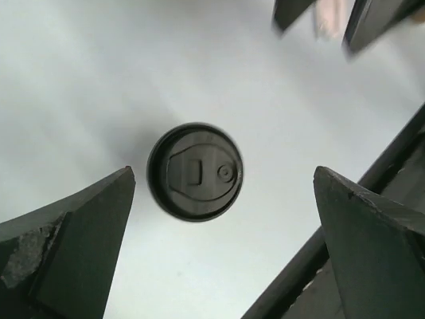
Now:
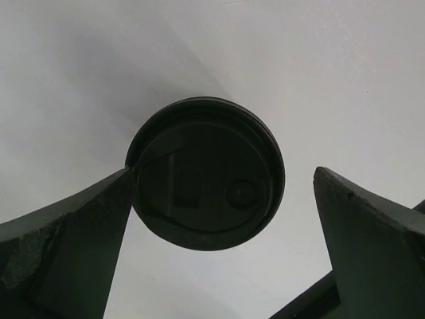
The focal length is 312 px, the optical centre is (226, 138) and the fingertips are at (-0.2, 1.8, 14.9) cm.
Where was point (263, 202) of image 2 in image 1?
[237, 177]
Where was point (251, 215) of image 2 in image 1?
[232, 186]
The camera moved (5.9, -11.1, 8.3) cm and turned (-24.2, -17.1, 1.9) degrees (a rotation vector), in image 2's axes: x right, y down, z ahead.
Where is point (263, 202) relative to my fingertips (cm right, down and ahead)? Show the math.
In image 1: (237, 177)
Lens distortion: small
Corrected for the turn = (237, 177) rotated by (24.2, 17.1, -1.9) degrees = (337, 37)
Shift in y = 37 - 202 = -165 px
Pixels from centre = 37 - 138 = -101 px
Depth = (focal length * move down - pixels from centre * move ahead) / shift = (312 * (-11.1) - (-101) * 8.3) / (-165) = (-3463.2 - (-838.3)) / (-165) = -2624.9 / (-165) = 15.9 cm
Right of the camera = (x - centre x) * depth / focal length = (263 - 226) * 15.9 / 312 = 1.9 cm
Down from the camera = (y - centre y) * depth / focal length = (202 - 138) * 15.9 / 312 = 3.3 cm
From the fingertips = (right, down, depth) - fingertips = (1.9, 3.3, 15.9) - (-0.2, 1.8, 14.9) = (2.1, 1.5, 1.0) cm
Would closing now pinch that exact spot? maybe
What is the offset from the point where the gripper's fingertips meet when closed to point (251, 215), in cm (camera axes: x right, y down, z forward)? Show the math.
In image 1: (232, 186)
Lens distortion: small
Corrected for the turn = (232, 186) rotated by (24.2, 17.1, -1.9) degrees = (331, 48)
Shift in y = 48 - 215 = -167 px
Pixels from centre = 48 - 138 = -90 px
Depth = (focal length * move down - pixels from centre * move ahead) / shift = (312 * (-11.1) - (-90) * 8.3) / (-167) = (-3463.2 - (-747)) / (-167) = -2716.2 / (-167) = 16.3 cm
Right of the camera = (x - centre x) * depth / focal length = (251 - 226) * 16.3 / 312 = 1.3 cm
Down from the camera = (y - centre y) * depth / focal length = (215 - 138) * 16.3 / 312 = 4.0 cm
From the fingertips = (right, down, depth) - fingertips = (1.3, 4.0, 16.3) - (-0.2, 1.8, 14.9) = (1.5, 2.2, 1.4) cm
Would closing now pinch that exact spot? no
